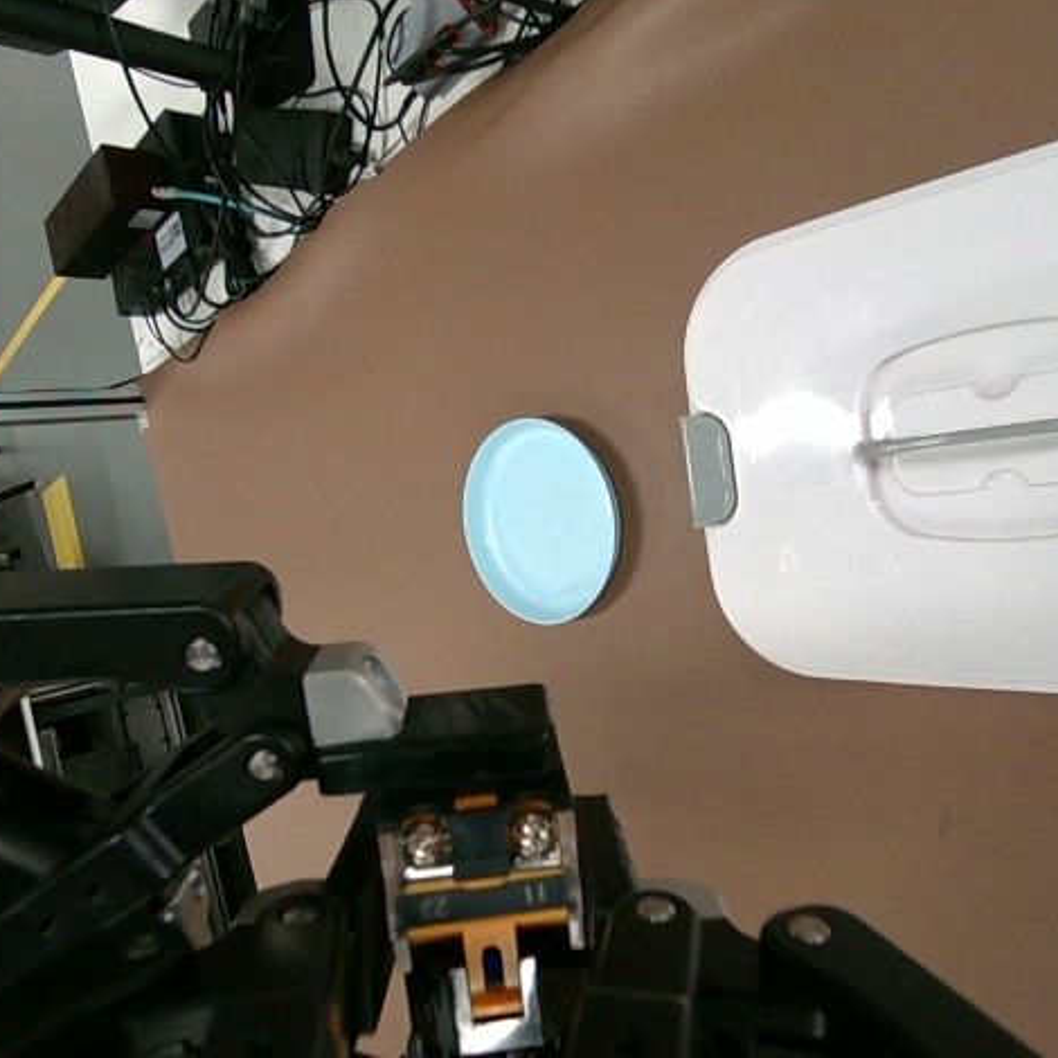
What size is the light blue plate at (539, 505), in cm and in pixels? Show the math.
True size ≈ 17.9 cm
Edges: (542, 422), (542, 624)
Size in pixels = 624 - 422 = 202 px
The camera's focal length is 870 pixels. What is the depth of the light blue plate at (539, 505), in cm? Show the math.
Distance from the camera = focal length · true size / size in pixels = 870 · 17.9 / 202 = 77.1 cm
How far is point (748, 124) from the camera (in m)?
0.608
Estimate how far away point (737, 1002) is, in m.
0.105
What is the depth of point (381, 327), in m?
0.899
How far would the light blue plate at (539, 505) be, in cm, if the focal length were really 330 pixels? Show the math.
Distance from the camera = focal length · true size / size in pixels = 330 · 17.9 / 202 = 29.2 cm
